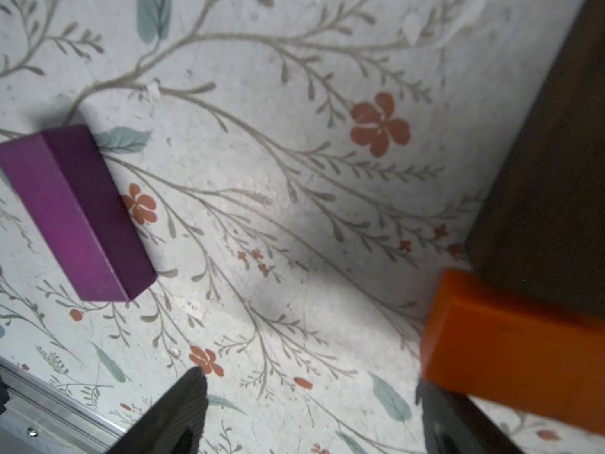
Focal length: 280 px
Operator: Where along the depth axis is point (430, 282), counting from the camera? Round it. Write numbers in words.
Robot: Eight centimetres
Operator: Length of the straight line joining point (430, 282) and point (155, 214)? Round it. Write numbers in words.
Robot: Ten centimetres
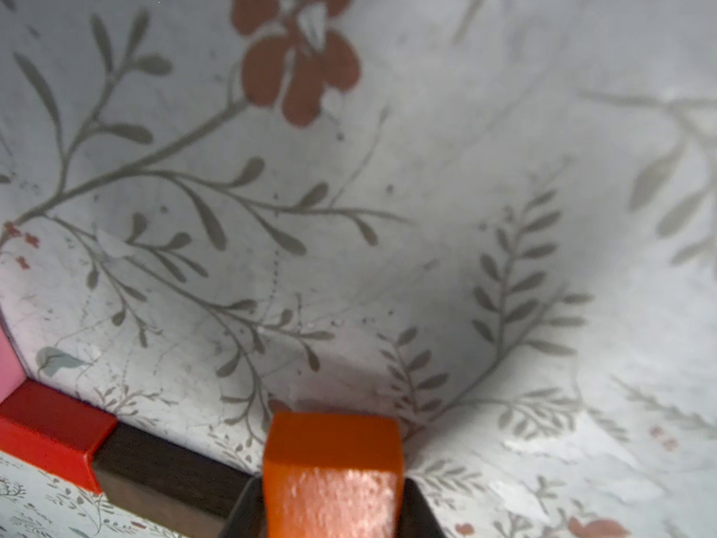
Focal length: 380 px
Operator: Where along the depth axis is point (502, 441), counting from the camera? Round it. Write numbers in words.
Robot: Eight centimetres
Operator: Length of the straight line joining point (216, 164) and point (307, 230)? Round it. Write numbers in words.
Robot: Two centimetres
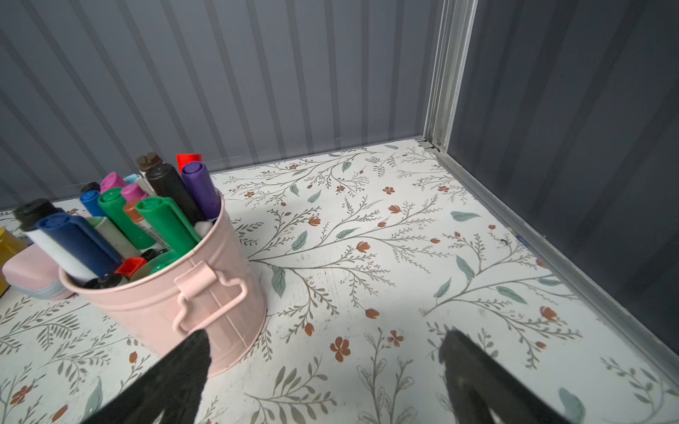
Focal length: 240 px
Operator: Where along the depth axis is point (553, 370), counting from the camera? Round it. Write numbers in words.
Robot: Eighteen centimetres
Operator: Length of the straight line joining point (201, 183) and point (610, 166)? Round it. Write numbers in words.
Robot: Thirty-five centimetres
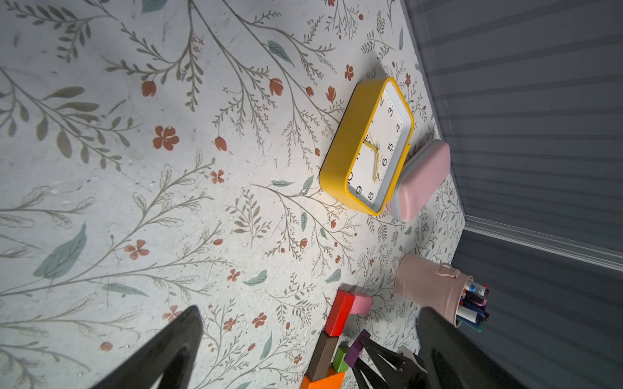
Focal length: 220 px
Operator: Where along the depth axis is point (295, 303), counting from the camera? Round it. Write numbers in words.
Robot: Twenty-eight centimetres
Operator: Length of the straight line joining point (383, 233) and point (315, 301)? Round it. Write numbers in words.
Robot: Seventeen centimetres
